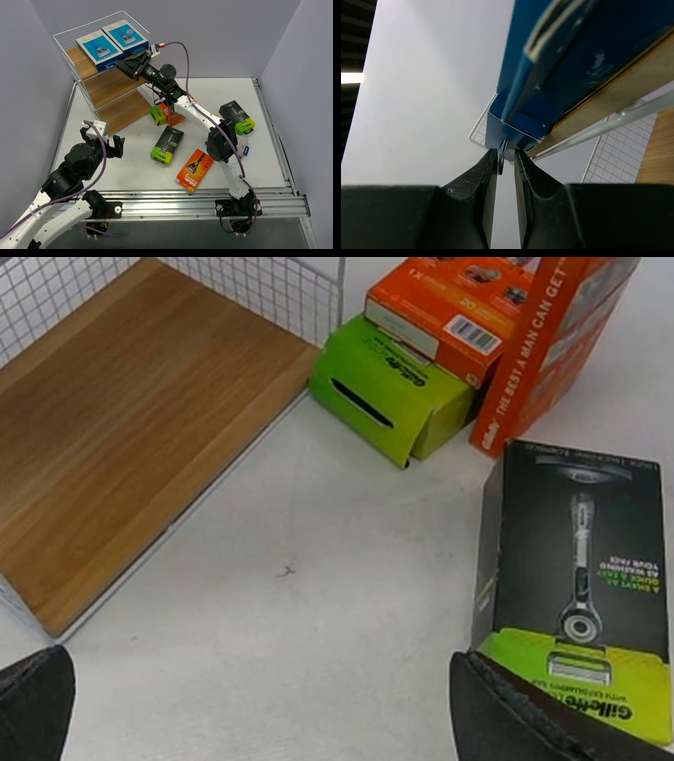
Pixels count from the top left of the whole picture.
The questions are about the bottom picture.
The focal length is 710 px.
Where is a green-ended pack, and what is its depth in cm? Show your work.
Pixel: (390, 393)
Edge pixels: (321, 354), (451, 436)
Size in the image = sqrt((451 - 321)^2 + (436 - 354)^2) = 154 px
True size ≈ 10.8 cm
Distance = focal length * true size / size in the image = 710 * 10.8 / 154 = 49.8 cm
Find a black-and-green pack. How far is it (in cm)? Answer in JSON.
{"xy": [575, 582], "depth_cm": 39.9}
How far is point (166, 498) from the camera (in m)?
0.472
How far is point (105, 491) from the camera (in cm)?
47.5
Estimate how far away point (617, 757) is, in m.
0.088
